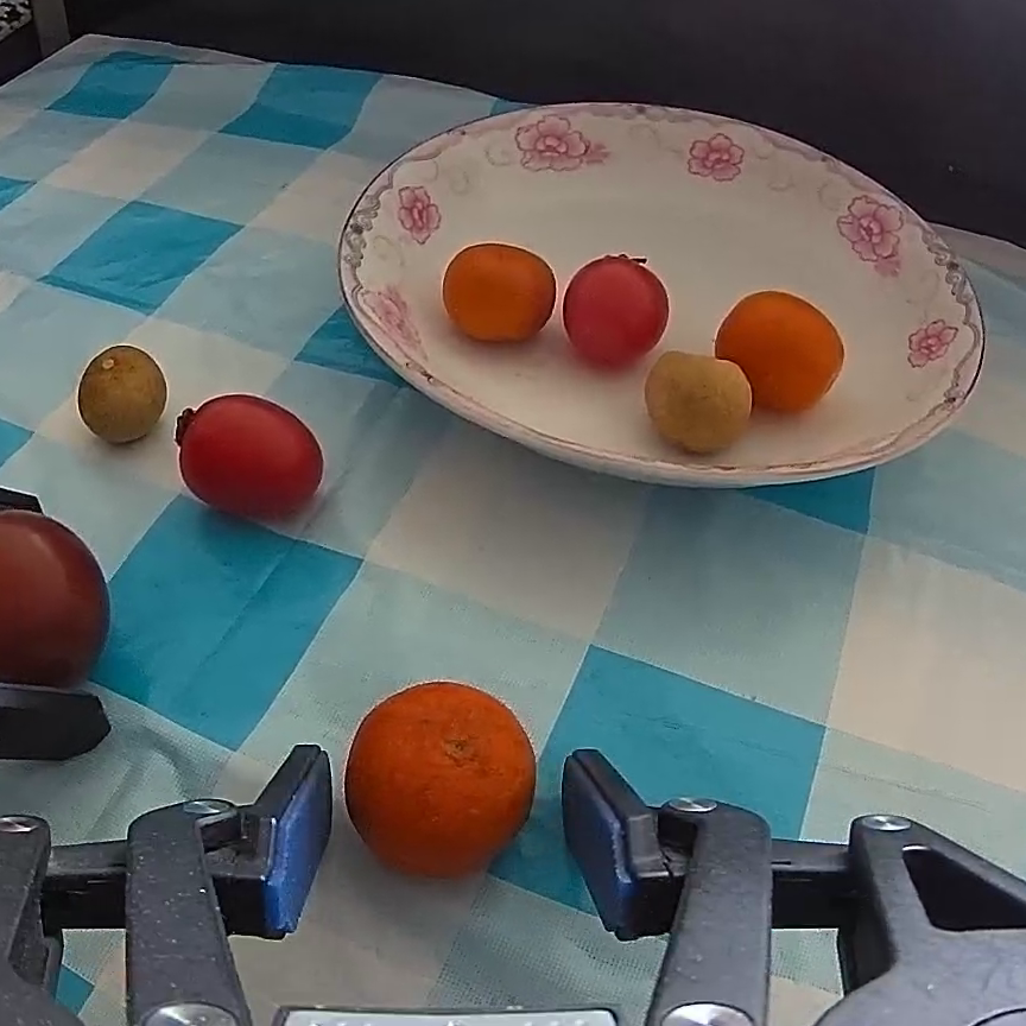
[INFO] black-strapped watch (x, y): No black-strapped watch visible
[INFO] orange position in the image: (439,777)
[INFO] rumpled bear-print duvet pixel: Rumpled bear-print duvet not found
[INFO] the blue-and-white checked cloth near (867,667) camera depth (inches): 7.0
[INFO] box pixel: No box visible
